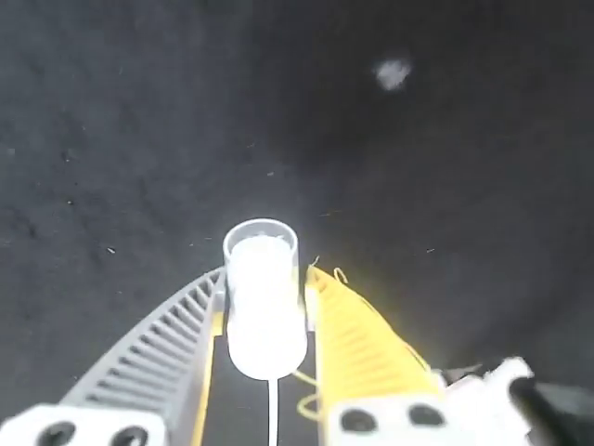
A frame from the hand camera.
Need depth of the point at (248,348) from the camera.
Around 12.5 centimetres.
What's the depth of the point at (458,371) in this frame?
Around 25.5 centimetres.
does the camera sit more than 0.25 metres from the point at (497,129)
No.
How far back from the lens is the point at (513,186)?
Around 19.2 centimetres.
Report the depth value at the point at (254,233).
Around 13.2 centimetres.
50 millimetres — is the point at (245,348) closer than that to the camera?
No.
